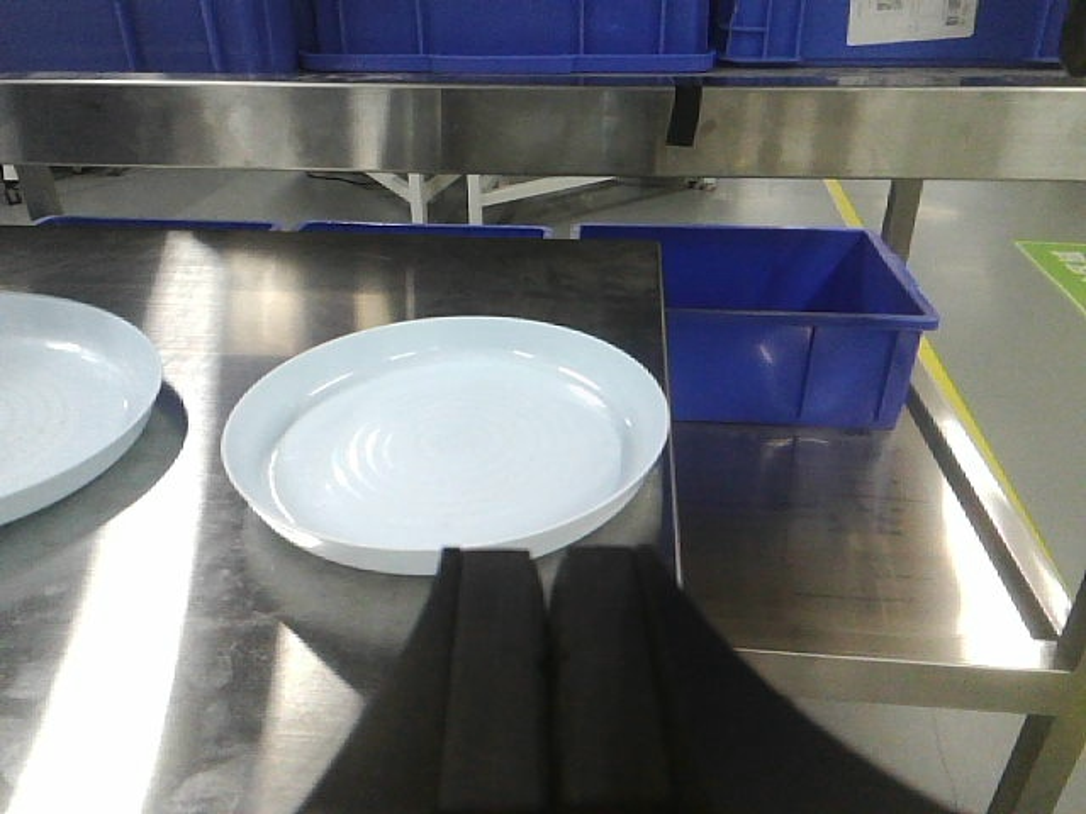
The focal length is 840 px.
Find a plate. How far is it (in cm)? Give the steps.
Position in the image: (401, 441)
Opposite edges: (229, 477), (666, 407)
Size in pixels = sqrt((666 - 229)^2 + (477 - 407)^2) = 443 px
True size: about 17.7 cm
Distance = focal length * true size / size in pixels = 840 * 17.7 / 443 = 33.6 cm
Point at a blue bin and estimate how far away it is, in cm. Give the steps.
Position in the image: (798, 326)
Opposite edges: (754, 422), (759, 227)
Size in pixels = sqrt((759 - 754)^2 + (422 - 227)^2) = 195 px
True size: about 25.4 cm
Distance = focal length * true size / size in pixels = 840 * 25.4 / 195 = 109.4 cm
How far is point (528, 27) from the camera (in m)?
0.709
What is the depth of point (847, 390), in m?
1.030
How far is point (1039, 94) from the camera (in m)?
0.518
